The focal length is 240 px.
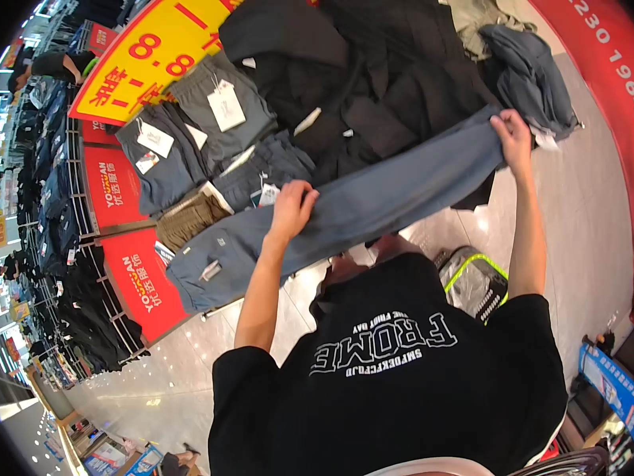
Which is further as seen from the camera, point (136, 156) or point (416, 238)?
point (416, 238)

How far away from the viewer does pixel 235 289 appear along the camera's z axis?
0.631m

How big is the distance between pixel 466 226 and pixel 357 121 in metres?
1.085

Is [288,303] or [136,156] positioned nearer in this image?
[136,156]

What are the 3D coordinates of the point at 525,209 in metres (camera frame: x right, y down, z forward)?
(0.367, -0.051, 0.311)

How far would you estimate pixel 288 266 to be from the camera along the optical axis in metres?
0.599

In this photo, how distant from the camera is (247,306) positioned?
16.49 inches

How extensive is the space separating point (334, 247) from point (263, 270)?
0.189m

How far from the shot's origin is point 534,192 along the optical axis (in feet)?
0.968

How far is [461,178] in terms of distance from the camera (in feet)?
1.340

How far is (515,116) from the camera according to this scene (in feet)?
0.961

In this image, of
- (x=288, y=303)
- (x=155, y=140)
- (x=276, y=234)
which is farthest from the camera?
(x=288, y=303)

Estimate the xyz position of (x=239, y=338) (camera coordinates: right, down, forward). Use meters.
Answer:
(-0.136, 0.174, 0.385)

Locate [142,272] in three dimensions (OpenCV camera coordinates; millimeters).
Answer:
(-1123, 217, 1255)

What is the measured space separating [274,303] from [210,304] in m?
0.316

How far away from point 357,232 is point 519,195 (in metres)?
0.356

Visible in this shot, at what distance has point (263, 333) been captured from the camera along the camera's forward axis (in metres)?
0.401

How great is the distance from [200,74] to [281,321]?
1.450m

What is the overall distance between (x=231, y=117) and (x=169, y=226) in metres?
0.343

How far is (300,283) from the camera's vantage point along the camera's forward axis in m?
1.550

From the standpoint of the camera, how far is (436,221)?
124.6cm

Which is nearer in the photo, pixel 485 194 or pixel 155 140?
pixel 485 194

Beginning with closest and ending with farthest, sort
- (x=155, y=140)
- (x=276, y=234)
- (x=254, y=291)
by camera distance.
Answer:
(x=254, y=291), (x=276, y=234), (x=155, y=140)
